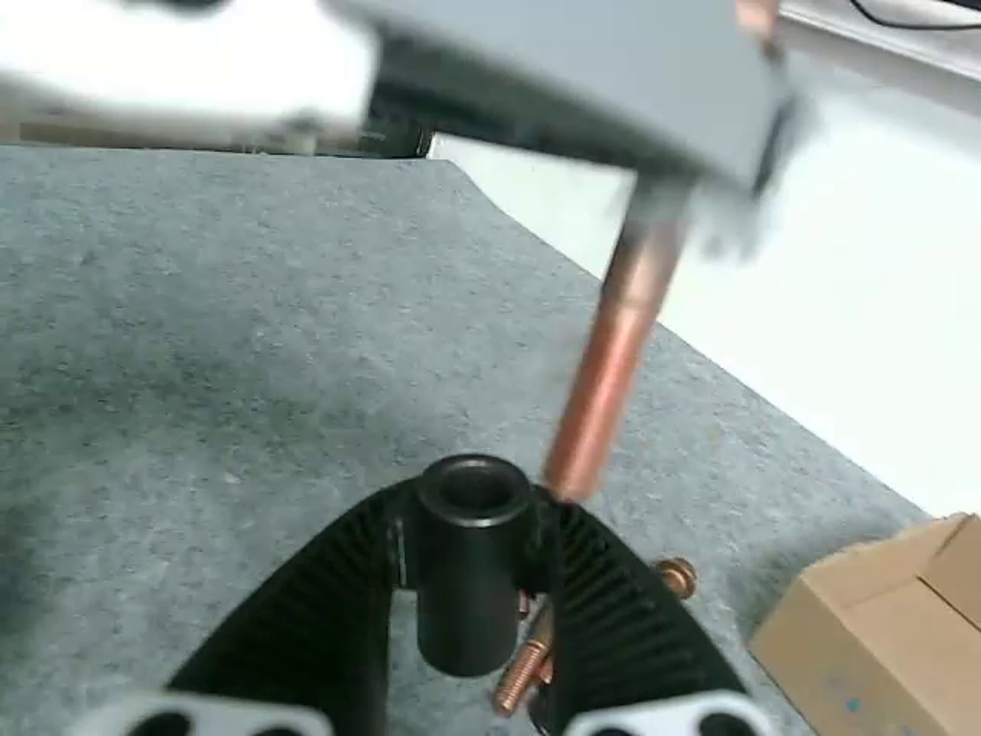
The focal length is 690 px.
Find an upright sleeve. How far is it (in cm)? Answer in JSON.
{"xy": [468, 569], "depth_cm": 11.2}
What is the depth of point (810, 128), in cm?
47.2
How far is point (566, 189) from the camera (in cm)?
64.6
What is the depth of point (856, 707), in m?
0.264
